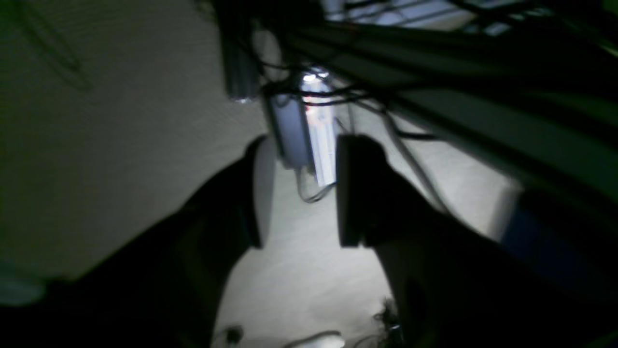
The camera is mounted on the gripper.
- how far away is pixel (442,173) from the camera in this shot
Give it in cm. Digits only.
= 91.3
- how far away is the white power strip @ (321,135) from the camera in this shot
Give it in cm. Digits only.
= 64.5
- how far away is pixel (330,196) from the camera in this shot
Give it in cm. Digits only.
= 84.2
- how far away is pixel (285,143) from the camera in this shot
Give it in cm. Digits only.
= 65.7
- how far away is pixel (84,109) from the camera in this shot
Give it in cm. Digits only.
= 57.2
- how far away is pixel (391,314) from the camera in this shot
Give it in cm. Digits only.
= 128.8
